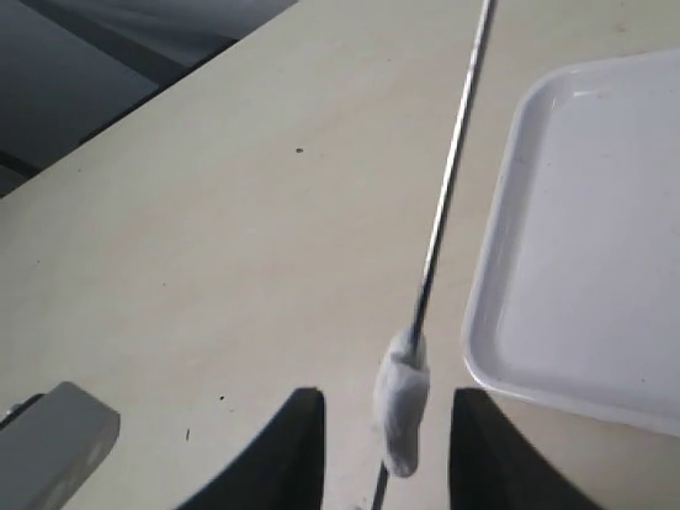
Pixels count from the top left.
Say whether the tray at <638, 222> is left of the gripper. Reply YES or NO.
NO.
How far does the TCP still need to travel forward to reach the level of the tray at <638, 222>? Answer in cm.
19.7 cm.
